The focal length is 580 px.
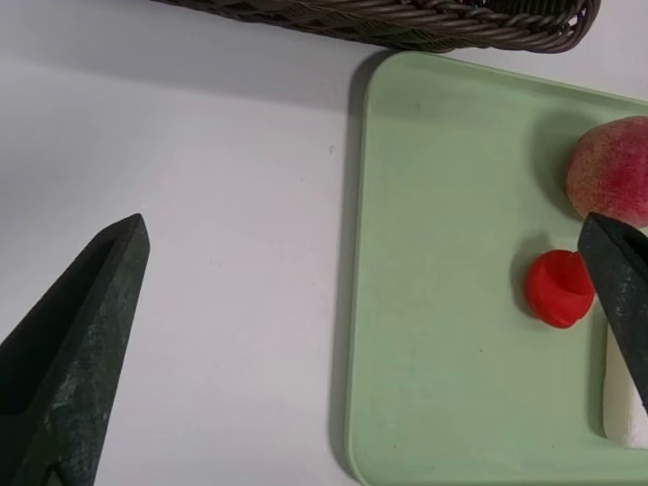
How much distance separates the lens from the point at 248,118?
342 millimetres

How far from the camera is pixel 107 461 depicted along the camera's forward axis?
0.296 m

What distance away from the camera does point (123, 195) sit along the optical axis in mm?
316

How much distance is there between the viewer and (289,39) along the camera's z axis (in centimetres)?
35.6

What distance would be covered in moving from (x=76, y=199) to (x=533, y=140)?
0.954 feet

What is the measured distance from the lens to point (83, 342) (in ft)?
0.281

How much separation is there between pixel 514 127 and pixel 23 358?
0.364 m

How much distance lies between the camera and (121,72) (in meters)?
0.326

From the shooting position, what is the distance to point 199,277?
1.055 ft

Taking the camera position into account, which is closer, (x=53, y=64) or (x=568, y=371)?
(x=53, y=64)

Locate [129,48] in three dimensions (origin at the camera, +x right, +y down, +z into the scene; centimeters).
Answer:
(-11.2, -11.1, 33.0)

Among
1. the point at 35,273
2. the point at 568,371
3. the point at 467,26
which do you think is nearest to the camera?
the point at 467,26

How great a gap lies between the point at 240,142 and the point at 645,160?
235 mm

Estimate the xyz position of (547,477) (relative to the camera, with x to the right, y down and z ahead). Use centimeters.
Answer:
(14.0, 14.7, 36.1)

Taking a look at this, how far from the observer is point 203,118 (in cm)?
33.4

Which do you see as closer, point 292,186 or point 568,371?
point 292,186

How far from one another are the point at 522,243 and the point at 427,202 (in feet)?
0.234

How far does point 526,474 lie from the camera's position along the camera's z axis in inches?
14.09

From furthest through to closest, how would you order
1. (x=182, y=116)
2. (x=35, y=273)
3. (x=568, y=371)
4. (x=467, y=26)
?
(x=568, y=371), (x=182, y=116), (x=35, y=273), (x=467, y=26)

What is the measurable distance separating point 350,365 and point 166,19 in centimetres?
22.9

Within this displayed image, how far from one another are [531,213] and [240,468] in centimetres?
24.2

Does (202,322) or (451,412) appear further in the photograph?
(451,412)

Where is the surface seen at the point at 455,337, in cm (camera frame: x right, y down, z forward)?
(8.1, 5.8, 35.7)
